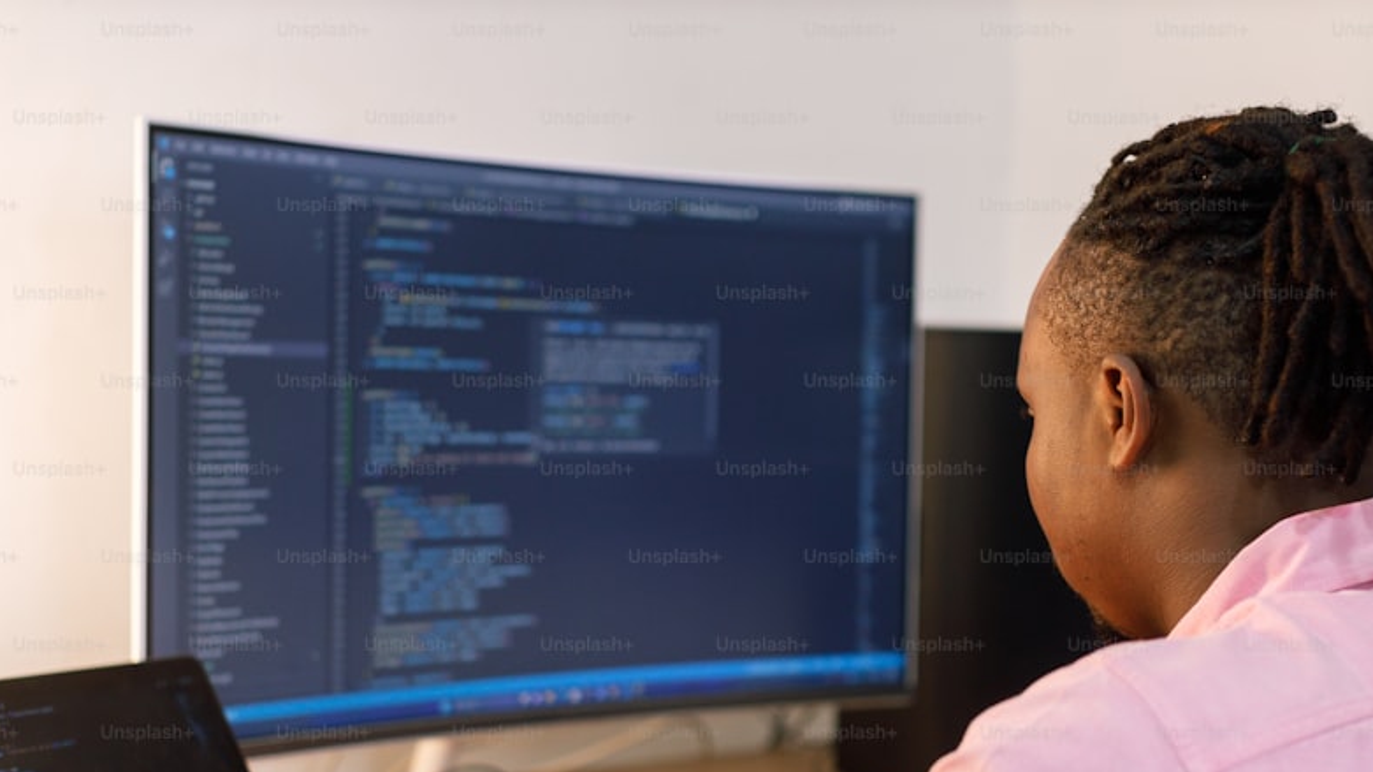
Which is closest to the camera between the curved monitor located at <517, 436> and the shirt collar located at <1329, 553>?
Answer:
the shirt collar
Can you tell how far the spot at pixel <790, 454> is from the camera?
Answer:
196.2 cm
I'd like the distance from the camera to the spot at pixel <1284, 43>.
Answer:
211.4 cm
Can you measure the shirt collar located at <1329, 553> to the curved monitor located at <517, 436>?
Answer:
67.4 cm
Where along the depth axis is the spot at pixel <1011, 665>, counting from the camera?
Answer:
201.9 cm
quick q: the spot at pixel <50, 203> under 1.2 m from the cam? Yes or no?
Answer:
no
